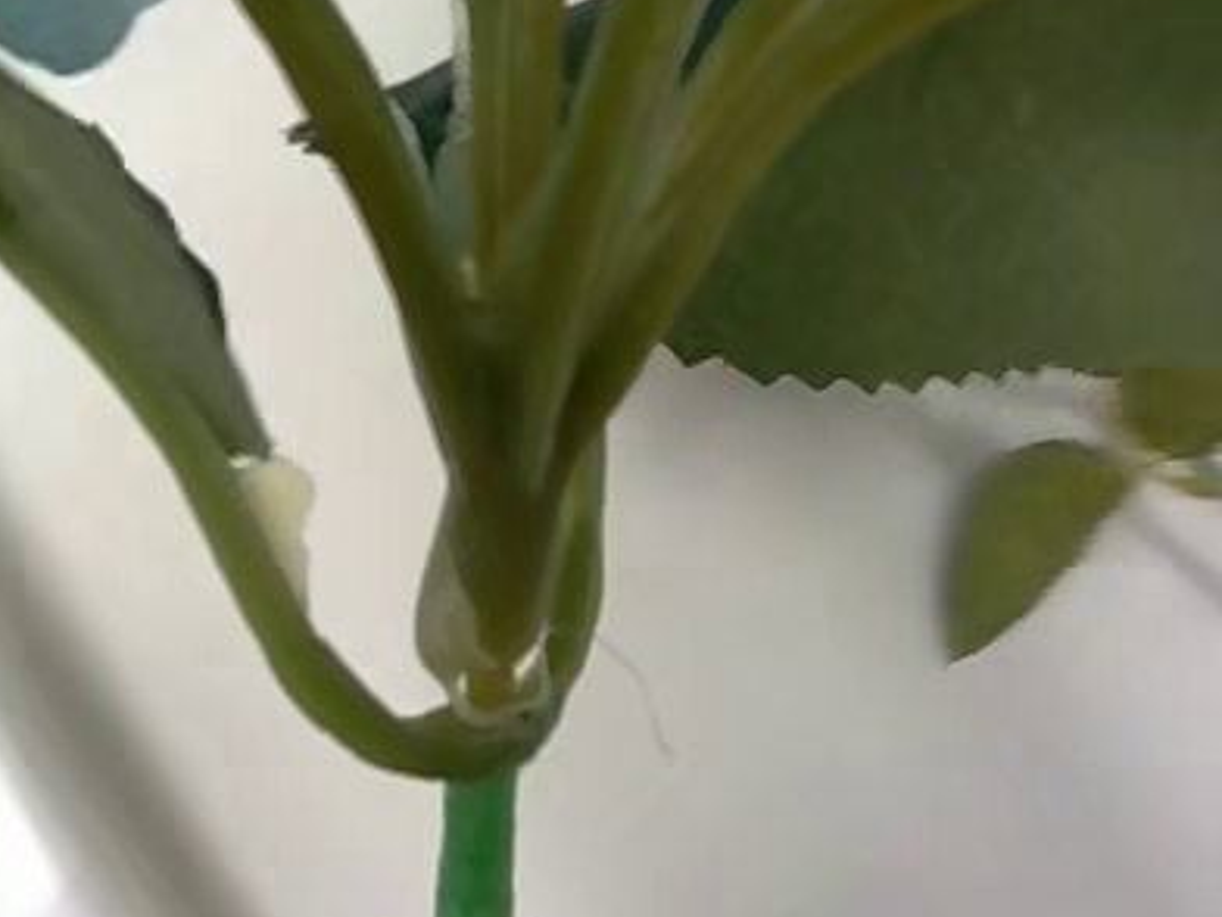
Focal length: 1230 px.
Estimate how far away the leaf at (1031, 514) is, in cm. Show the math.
Real size: about 5.4 cm
Opposite edges: (946, 608), (1092, 447)
Size in pixels = sqrt((1092 - 946)^2 + (608 - 447)^2) = 217 px
Distance from the camera = focal length * real size / size in pixels = 1230 * 5.4 / 217 = 30.6 cm
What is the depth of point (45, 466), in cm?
28.0
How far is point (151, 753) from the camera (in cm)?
27.2
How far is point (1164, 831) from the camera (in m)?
0.283
